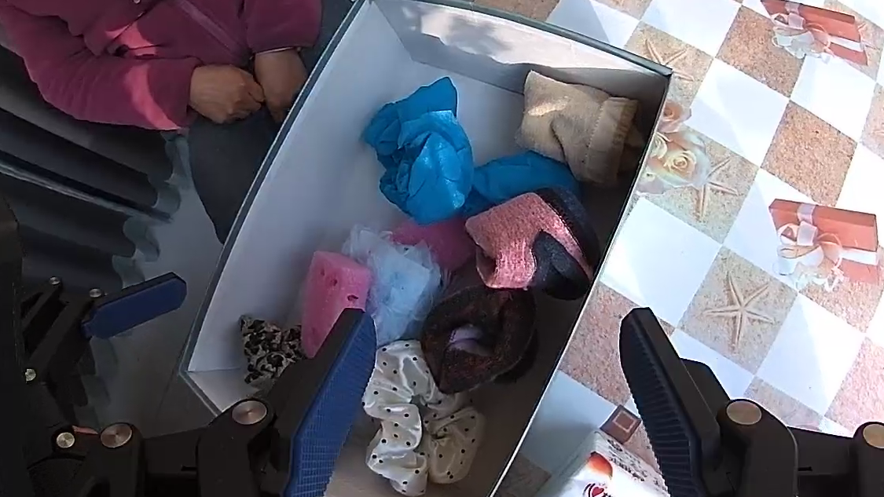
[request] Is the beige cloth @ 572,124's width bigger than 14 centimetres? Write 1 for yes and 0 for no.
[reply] 0
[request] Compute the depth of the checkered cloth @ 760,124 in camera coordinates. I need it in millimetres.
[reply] Close to 307 millimetres.
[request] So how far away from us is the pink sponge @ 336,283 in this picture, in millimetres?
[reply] Around 262 millimetres.
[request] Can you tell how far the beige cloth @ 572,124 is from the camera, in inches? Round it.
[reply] 11 inches or so.
